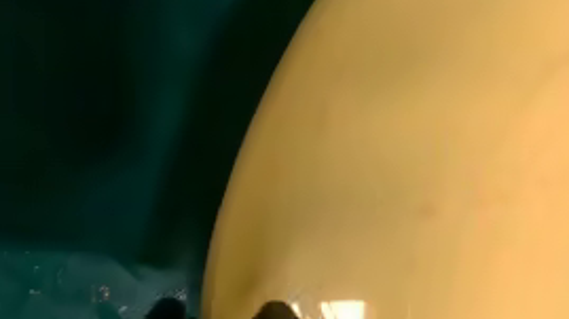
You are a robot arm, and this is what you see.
Estimate the real-world distance between the spot at pixel (411, 195) and the spot at pixel (282, 55).
Answer: ~2.9 cm
Estimate how far from the lens the spot at pixel (68, 79) is.
Answer: ~9.5 cm
Is the gap between the camera and the spot at pixel (282, 55) smaller than 20 cm? True or false?
Answer: true
